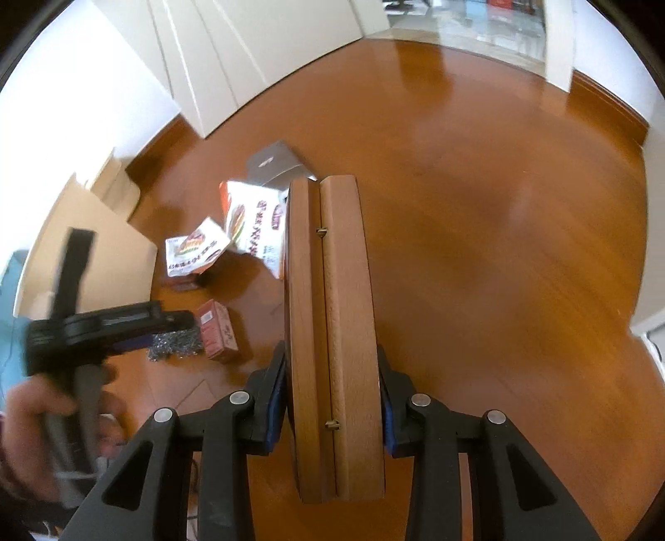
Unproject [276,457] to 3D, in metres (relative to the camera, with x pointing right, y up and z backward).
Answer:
(-0.055, -0.176, -0.218)

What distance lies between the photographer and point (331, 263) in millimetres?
98

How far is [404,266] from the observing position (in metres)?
0.255

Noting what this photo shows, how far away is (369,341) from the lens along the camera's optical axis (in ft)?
0.288

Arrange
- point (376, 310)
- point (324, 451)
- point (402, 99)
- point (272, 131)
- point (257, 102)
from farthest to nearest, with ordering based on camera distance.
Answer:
point (257, 102) > point (272, 131) > point (402, 99) > point (376, 310) > point (324, 451)

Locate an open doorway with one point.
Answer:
[469,25]

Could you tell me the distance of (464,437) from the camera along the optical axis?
61 millimetres

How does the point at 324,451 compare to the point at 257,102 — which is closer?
the point at 324,451

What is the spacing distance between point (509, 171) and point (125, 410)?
0.704 metres

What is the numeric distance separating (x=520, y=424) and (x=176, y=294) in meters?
0.474

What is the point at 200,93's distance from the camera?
19.61 inches

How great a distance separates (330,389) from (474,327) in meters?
0.183

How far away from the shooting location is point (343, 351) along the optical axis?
86mm

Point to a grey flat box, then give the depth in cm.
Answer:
(276, 166), 32.6 cm

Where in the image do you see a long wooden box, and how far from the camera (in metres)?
(330, 316), 0.091 metres

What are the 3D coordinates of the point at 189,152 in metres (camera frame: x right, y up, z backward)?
(-0.413, 0.392, -0.602)

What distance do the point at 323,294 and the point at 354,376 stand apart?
0.105 feet

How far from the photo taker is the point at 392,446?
0.064 metres

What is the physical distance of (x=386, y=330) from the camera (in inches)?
9.27

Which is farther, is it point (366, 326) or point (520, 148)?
point (520, 148)
